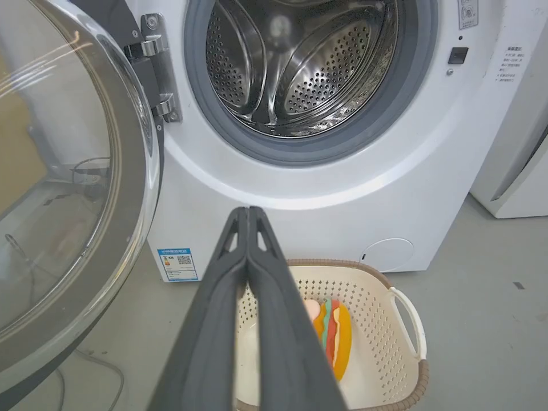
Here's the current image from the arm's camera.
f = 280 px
distance camera point x=189, y=190
A rough figure will do.
Approximately 48cm.
What is the distance between point x=248, y=156 and point x=189, y=190, measured point to point? A rough figure will do.
Roughly 12cm in a straight line.
Seen from the camera, which is farther off, point x=508, y=138 or point x=459, y=165?
I think point x=508, y=138.
Next: point x=438, y=85 or point x=493, y=253, which is closer to the camera?
Should be point x=438, y=85.
